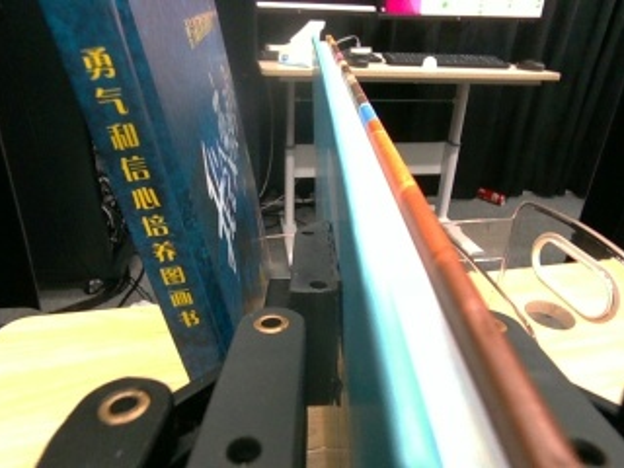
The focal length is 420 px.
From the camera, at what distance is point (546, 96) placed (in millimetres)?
2176

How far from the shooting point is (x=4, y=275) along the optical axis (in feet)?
3.843

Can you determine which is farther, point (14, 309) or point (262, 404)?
point (14, 309)

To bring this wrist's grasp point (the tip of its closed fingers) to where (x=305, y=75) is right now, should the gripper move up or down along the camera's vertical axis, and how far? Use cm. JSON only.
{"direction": "up", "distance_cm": 48.8}

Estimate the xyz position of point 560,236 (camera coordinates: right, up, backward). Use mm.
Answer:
(181, -2, -305)

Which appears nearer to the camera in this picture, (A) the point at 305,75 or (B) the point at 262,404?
(B) the point at 262,404

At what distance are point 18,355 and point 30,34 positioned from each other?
3.477ft

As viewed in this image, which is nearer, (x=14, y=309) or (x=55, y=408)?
(x=55, y=408)

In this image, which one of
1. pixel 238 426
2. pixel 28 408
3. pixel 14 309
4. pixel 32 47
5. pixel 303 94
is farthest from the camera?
pixel 303 94

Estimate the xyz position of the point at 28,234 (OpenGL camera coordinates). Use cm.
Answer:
(-89.8, -0.3, -133.3)

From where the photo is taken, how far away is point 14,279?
1.185 meters

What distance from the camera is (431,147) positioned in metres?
1.922

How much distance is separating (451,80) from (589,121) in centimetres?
142.2

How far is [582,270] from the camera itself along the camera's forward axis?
0.980 feet

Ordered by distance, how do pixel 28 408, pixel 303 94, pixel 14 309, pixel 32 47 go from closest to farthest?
pixel 28 408
pixel 32 47
pixel 14 309
pixel 303 94

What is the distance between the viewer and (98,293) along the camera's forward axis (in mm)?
1468

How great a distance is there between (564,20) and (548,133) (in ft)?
1.852

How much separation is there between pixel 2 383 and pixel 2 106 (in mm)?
1100

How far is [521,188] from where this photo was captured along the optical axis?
7.891 feet

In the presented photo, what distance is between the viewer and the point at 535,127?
7.326ft

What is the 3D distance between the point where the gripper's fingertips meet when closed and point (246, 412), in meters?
0.061

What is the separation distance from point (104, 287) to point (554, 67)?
7.541 ft

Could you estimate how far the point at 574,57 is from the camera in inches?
83.83

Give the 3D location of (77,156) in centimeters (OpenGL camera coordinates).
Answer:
(-69.9, 22.9, -125.6)

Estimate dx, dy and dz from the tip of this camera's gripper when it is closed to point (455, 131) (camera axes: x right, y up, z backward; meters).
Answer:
(0.618, 0.456, -1.736)

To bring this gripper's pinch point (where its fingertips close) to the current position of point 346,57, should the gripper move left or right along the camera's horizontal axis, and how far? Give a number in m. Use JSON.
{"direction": "right", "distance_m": 0.111}

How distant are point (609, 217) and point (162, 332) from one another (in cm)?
148.0
